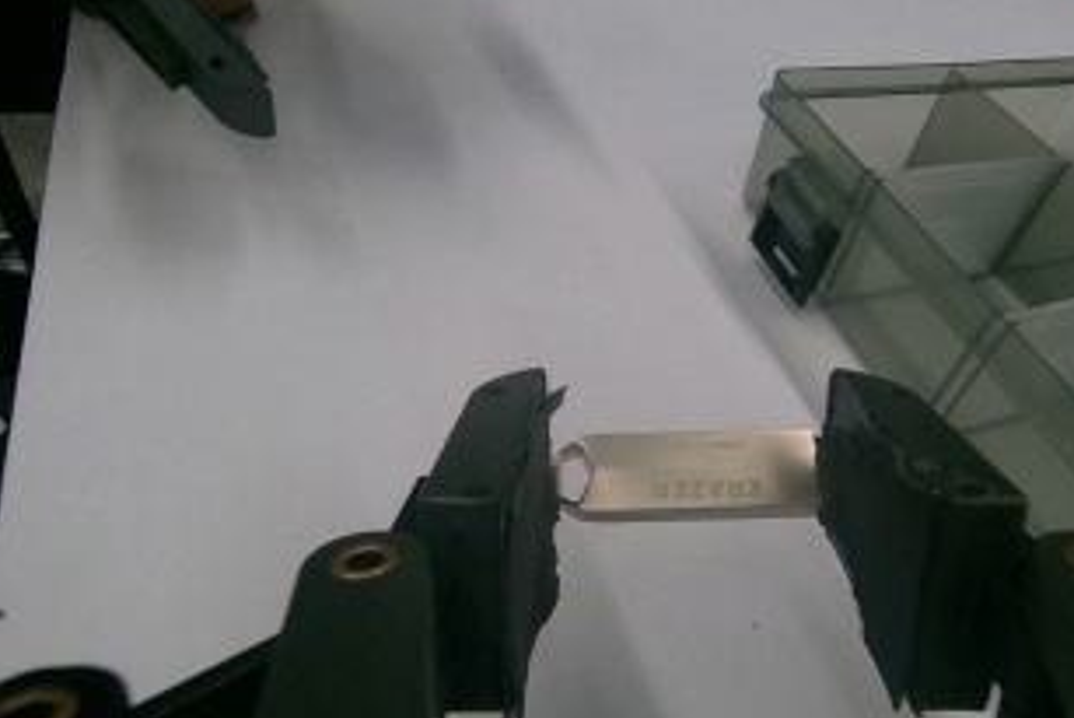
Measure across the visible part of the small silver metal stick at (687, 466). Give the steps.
Physical span ≈ 1.1 cm
Edge pixels: (687, 432), (687, 520)
Span in the image = 520 - 432 = 88 px
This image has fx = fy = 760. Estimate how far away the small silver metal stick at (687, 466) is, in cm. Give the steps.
Distance = focal length * physical span / span in the image = 760 * 1.1 / 88 = 9.5 cm
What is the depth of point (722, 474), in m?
0.09
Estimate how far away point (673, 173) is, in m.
0.24
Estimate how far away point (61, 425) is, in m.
0.15
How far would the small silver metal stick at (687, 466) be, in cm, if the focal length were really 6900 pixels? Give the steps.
Distance = focal length * physical span / span in the image = 6900 * 1.1 / 88 = 86.3 cm
